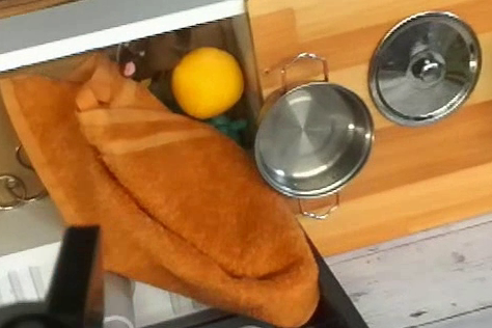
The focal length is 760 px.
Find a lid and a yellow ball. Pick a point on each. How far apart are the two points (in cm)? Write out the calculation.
Lid: at (426, 69), depth ≈ 60.7 cm
Yellow ball: at (209, 81), depth ≈ 61.7 cm
Offset in the image plane ≈ 17.3 cm
Depth offset = 61.7 - 60.7 = 1.0 cm
Straight-line distance = √(offset in the image plane² + depth offset²) = √(17.3² + 1.0²) = 17.3 cm
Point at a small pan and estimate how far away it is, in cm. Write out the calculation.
Location: (312, 141)
Opposite edges: (275, 190), (342, 86)
Span in pixels = √((342 - 275)² + (190 - 86)²) = 124 px
Real span ≈ 9.6 cm
Distance = focal length × real span / span in pixels = 760 × 9.6 / 124 = 58.8 cm
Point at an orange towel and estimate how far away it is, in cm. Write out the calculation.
Location: (172, 205)
Opposite edges: (2, 95), (318, 301)
Span in pixels = √((318 - 2)² + (301 - 95)²) = 377 px
Real span ≈ 29.9 cm
Distance = focal length × real span / span in pixels = 760 × 29.9 / 377 = 60.3 cm
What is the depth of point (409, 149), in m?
0.63
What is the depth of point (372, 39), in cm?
59.2
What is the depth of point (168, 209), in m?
0.57
